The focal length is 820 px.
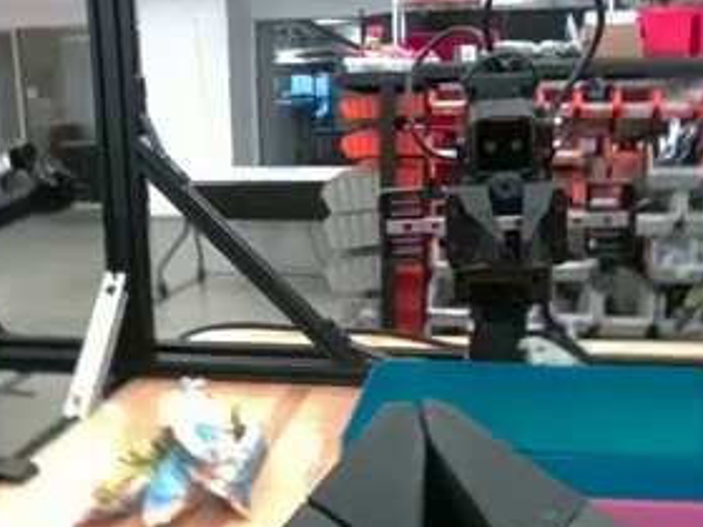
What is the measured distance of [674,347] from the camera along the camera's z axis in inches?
32.87

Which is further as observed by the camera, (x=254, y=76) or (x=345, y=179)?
(x=254, y=76)

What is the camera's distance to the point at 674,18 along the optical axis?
6.814ft

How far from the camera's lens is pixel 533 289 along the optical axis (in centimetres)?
71.3

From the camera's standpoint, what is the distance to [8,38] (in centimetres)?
451.3

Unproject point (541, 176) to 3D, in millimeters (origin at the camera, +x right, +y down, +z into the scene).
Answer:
(140, -64, 607)

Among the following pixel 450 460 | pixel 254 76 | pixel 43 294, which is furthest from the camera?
pixel 254 76

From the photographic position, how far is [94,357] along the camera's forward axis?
72.7cm

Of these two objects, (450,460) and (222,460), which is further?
(222,460)

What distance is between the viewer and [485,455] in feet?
0.28

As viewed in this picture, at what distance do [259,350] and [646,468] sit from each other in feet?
1.51

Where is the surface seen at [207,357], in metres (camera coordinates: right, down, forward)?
(-0.144, 0.094, 0.805)

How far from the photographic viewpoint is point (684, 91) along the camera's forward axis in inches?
81.82

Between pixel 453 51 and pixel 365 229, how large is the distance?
0.61 m

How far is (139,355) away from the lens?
789 mm

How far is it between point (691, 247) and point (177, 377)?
161.3cm

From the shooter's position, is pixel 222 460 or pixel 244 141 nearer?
pixel 222 460

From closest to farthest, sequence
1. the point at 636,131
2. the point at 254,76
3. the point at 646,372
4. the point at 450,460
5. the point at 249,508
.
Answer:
the point at 450,460 < the point at 249,508 < the point at 646,372 < the point at 636,131 < the point at 254,76

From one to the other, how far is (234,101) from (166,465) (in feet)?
14.20

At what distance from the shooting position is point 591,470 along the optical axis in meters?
0.43

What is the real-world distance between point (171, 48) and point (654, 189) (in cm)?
333.5

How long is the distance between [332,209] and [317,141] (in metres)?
2.08

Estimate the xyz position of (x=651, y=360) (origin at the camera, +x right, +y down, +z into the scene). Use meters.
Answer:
(0.287, 0.093, 0.781)
